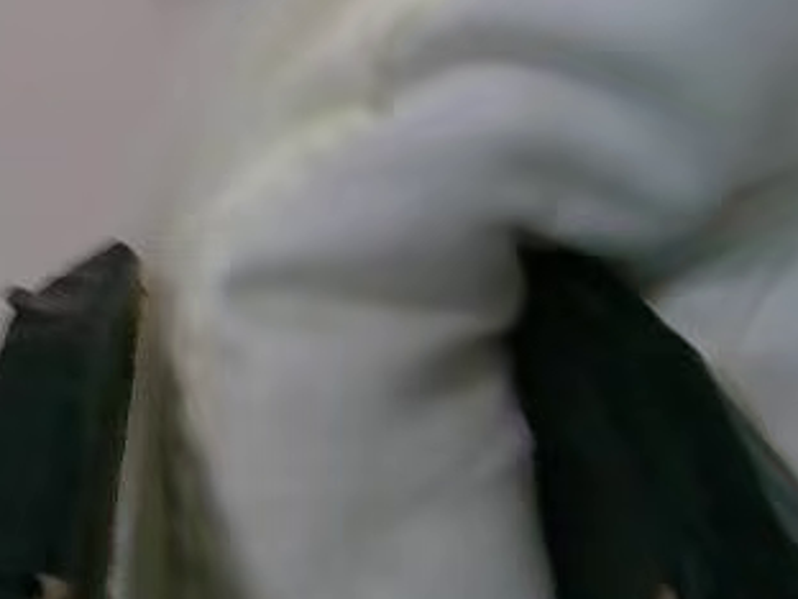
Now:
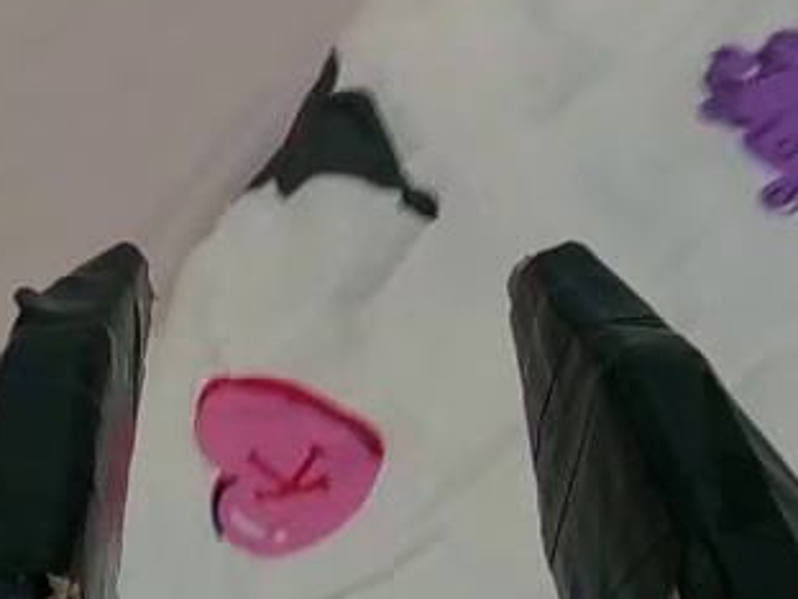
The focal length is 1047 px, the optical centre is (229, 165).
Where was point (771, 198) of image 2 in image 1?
out of view
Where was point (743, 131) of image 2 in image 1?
out of view
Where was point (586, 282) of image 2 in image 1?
on the gripper
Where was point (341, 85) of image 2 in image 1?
out of view
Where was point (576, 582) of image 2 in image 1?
on the gripper
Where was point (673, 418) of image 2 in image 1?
on the gripper
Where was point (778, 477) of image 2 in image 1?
on the gripper
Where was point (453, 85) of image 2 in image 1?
out of view
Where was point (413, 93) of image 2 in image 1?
out of view
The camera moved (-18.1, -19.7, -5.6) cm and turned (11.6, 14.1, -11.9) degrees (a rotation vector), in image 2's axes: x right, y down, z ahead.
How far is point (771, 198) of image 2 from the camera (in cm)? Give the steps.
Same point in image 1: out of view, so can't triangulate
Depth: about 45.0 cm
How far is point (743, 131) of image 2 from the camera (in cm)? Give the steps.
Same point in image 1: out of view, so can't triangulate
Depth: about 48.1 cm
